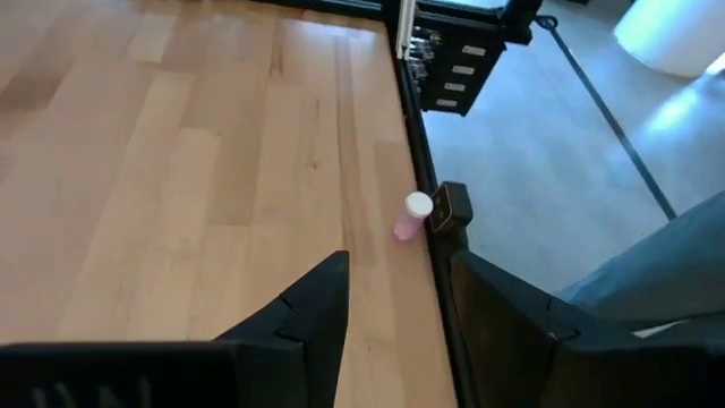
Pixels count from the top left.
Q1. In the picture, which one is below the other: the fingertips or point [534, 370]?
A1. point [534, 370]

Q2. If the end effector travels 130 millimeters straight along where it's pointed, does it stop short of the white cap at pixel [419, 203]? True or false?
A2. true

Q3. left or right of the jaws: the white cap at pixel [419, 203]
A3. right

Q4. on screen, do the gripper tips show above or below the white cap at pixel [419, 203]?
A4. below

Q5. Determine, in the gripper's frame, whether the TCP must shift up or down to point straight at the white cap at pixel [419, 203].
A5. down

